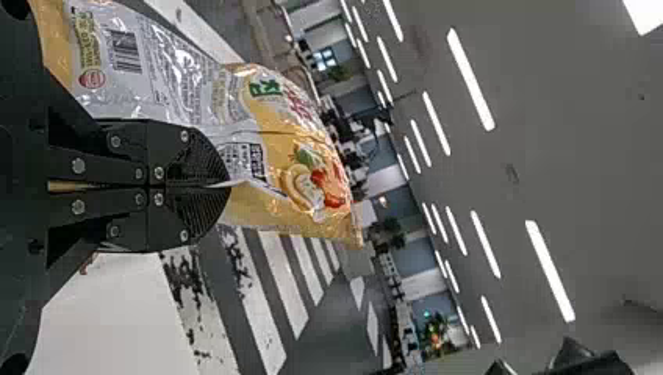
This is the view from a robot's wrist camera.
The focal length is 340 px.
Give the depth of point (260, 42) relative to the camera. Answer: 6.70 meters
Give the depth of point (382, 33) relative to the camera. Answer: 8.18 meters
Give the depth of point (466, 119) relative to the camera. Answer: 4.74 meters
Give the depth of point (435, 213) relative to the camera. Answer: 10.42 meters
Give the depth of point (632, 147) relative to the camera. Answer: 2.02 meters
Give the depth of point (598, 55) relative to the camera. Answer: 2.03 meters
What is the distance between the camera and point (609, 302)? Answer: 2.88 meters
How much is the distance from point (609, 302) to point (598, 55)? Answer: 2.13 meters
